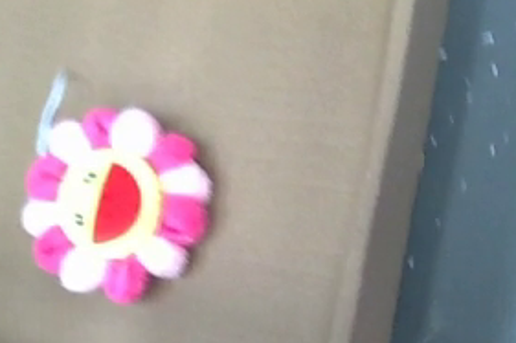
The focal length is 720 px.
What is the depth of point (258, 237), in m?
0.26
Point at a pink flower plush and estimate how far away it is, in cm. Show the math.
Location: (116, 210)
Edge pixels: (71, 291), (158, 123)
Span in pixels = √((158 − 71)² + (291 − 123)²) = 189 px
True span ≈ 6.9 cm
Depth = focal length × true span / span in pixels = 720 × 6.9 / 189 = 26.3 cm
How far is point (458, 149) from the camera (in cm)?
24.1
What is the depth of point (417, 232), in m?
0.24
